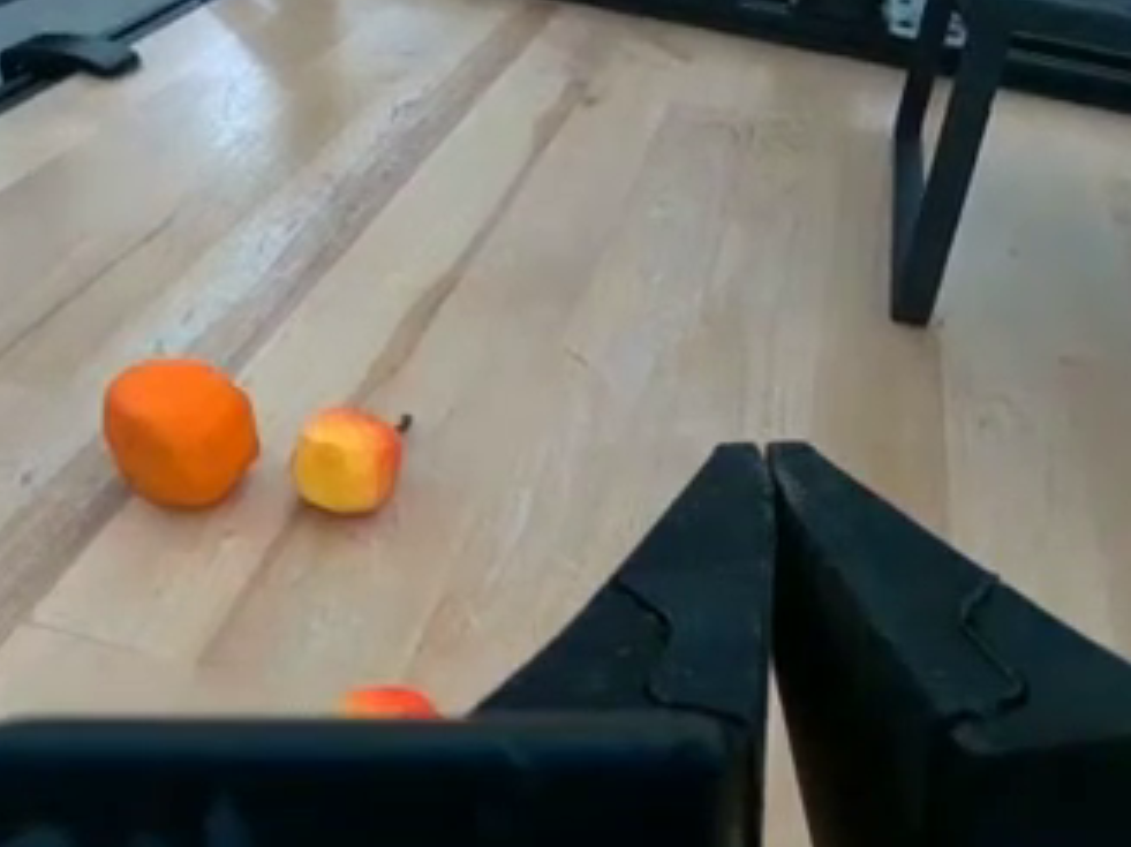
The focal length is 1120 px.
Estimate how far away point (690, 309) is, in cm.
44.2
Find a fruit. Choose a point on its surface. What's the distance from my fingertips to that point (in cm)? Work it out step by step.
Where the fingertips would meet: at (758, 487), depth ~ 10.9 cm
Fruit: at (178, 409), depth ~ 30.1 cm
Ahead = object depth - fingertip depth = 30.1 - 10.9 = 19.2 cm
Right of the fingertips ~ -13.8 cm
Down from the fingertips ~ 1.2 cm
Distance = sqrt(ahead**2 + right**2 + down**2) = sqrt(19.2**2 + (-13.8)**2 + 1.2**2) = 23.7 cm
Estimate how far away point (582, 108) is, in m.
0.59
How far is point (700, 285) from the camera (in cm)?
45.8
